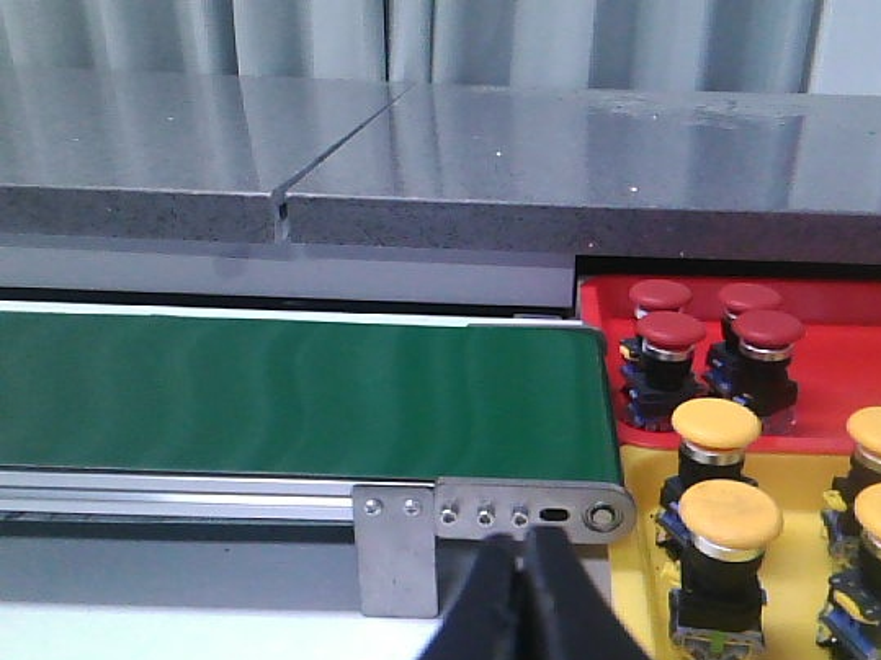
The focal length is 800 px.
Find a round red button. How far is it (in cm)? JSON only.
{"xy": [670, 330], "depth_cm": 43.8}
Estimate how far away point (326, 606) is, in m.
0.358
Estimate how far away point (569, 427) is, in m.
0.364
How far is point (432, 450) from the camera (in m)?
0.344
